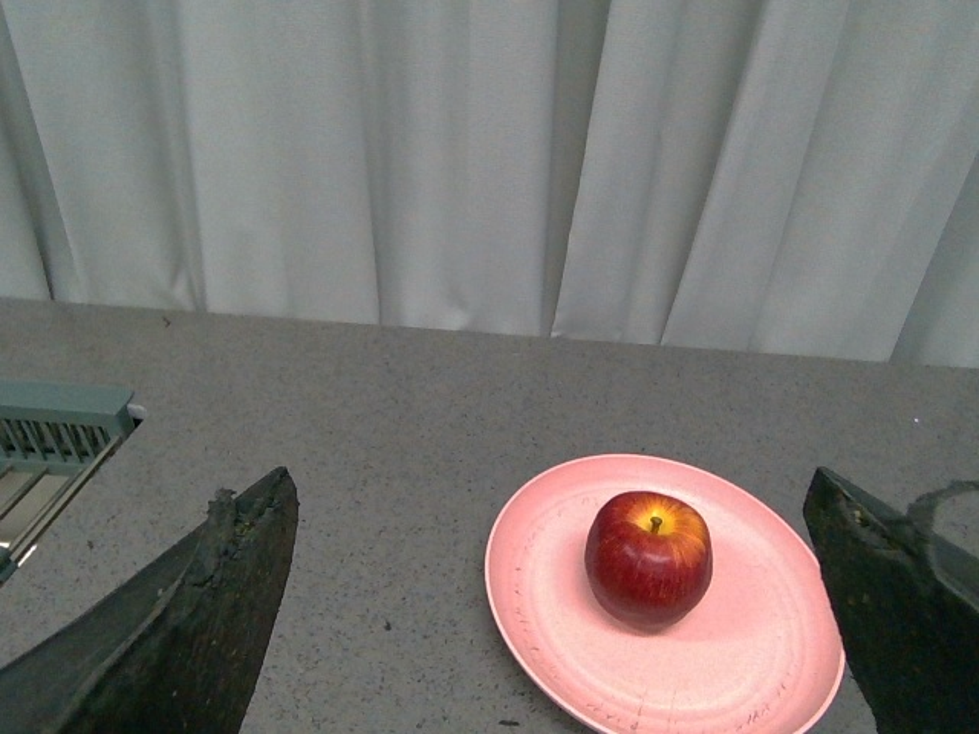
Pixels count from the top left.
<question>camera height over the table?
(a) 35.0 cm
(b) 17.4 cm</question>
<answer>(a)</answer>
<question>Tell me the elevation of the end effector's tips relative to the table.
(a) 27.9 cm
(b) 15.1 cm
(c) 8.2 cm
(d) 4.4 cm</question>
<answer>(a)</answer>
